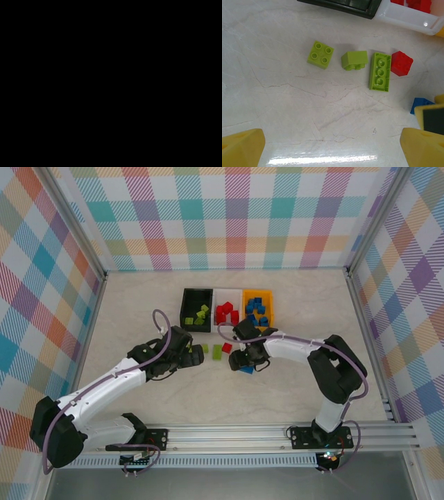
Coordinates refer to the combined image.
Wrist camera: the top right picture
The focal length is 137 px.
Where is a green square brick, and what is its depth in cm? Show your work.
Location: (321, 54)
Edges: (316, 65), (325, 44)
Span in pixels = sqrt((325 - 316)**2 + (65 - 44)**2) = 23 px
Physical span ~ 3.4 cm
Depth = focal length * physical span / span in pixels = 137 * 3.4 / 23 = 20.3 cm
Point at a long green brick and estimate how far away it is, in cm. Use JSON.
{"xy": [380, 71], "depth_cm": 23.3}
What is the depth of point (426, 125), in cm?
19.3
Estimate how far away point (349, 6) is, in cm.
20.1
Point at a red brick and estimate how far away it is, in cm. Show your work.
Location: (402, 63)
Edges: (395, 73), (405, 53)
Span in pixels = sqrt((405 - 395)**2 + (73 - 53)**2) = 22 px
Physical span ~ 3.7 cm
Depth = focal length * physical span / span in pixels = 137 * 3.7 / 22 = 23.0 cm
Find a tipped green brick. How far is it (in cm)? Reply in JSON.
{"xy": [354, 60], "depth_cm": 19.9}
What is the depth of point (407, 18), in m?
0.217
